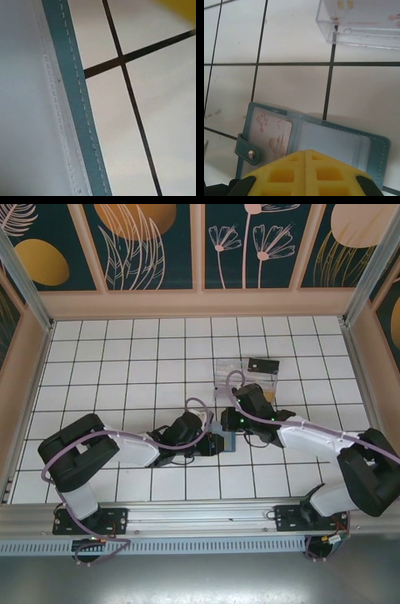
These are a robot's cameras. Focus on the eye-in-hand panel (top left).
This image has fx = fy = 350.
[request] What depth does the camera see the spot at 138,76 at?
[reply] 17.7cm.
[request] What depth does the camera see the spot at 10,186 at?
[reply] 9.5cm.
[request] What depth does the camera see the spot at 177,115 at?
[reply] 20.1cm.
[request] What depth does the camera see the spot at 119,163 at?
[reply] 15.5cm.
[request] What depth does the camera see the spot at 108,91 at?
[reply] 15.6cm.
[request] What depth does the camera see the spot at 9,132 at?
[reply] 9.7cm.
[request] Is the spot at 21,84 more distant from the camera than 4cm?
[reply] Yes.
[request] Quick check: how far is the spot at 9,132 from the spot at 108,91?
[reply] 6.7cm.
